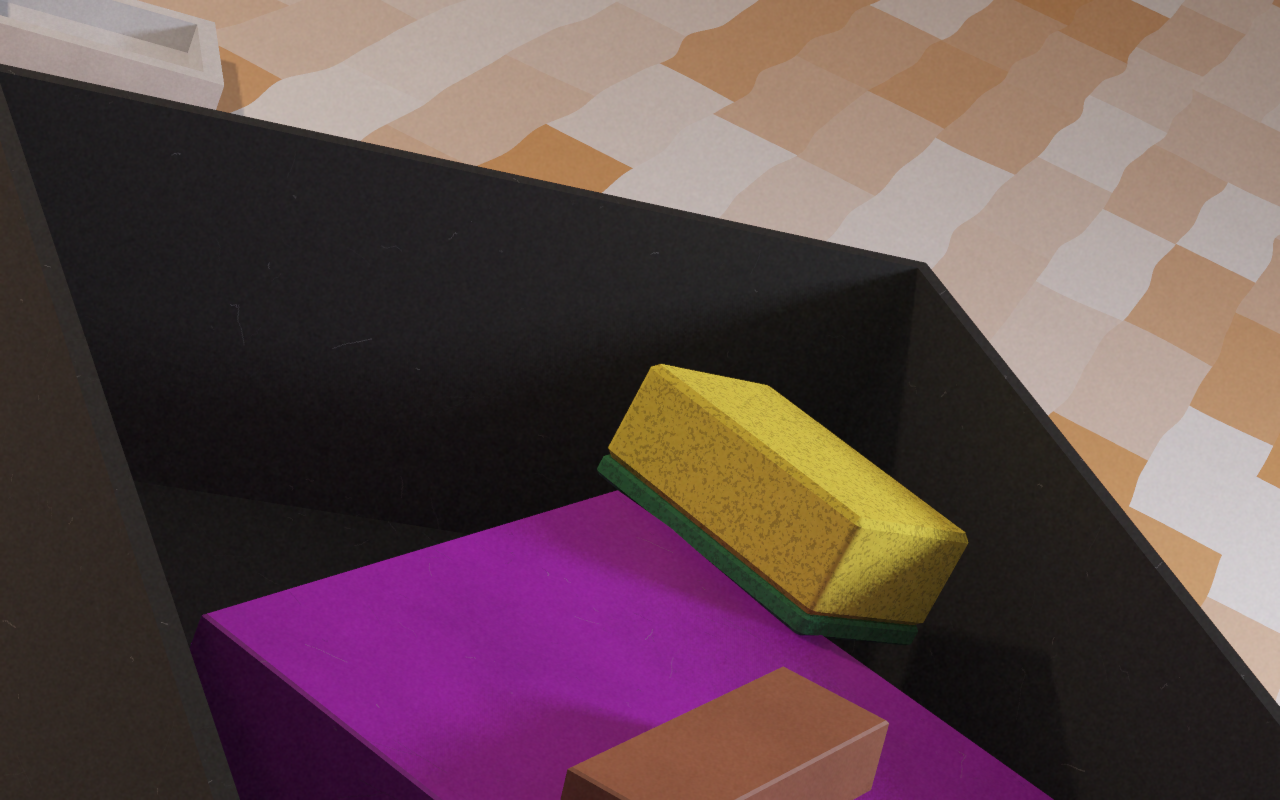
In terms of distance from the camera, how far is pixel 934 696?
0.92 m

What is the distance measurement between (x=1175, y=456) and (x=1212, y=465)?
0.68 inches

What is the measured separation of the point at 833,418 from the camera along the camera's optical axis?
38.81 inches

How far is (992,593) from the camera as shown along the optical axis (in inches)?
35.43

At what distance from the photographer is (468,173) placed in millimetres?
900

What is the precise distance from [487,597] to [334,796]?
8.8 centimetres

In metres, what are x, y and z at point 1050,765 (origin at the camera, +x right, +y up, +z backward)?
(0.112, -0.099, -0.861)

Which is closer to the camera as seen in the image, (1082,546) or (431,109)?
(1082,546)

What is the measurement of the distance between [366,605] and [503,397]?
18.8cm

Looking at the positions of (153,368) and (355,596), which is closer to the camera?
(355,596)

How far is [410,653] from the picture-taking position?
751mm

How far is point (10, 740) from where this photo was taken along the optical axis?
70.5 cm

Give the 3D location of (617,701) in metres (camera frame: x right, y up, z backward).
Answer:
(-0.005, -0.073, -0.768)

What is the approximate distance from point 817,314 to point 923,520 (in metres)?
0.12

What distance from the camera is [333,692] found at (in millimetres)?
724

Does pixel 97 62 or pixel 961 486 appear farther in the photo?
pixel 97 62

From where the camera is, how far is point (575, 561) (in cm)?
82.3
